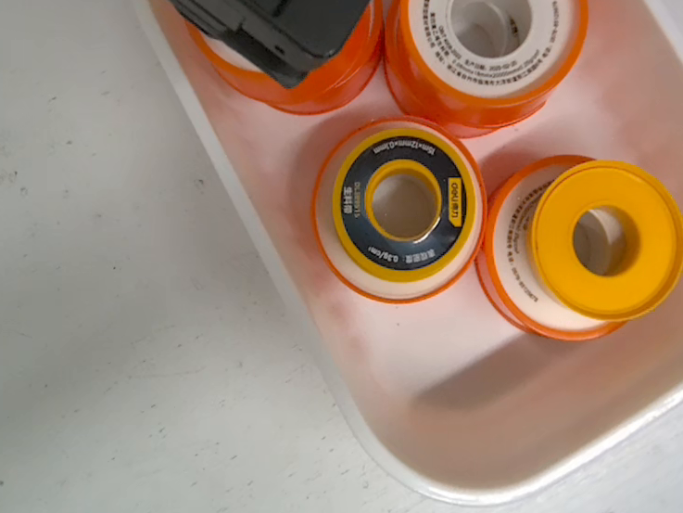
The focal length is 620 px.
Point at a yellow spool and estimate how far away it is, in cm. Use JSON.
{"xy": [607, 230], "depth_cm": 24.7}
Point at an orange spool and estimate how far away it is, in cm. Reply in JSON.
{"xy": [490, 6], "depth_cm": 24.8}
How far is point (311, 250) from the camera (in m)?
0.271
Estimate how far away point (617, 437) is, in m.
0.206
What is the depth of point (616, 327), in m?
0.243
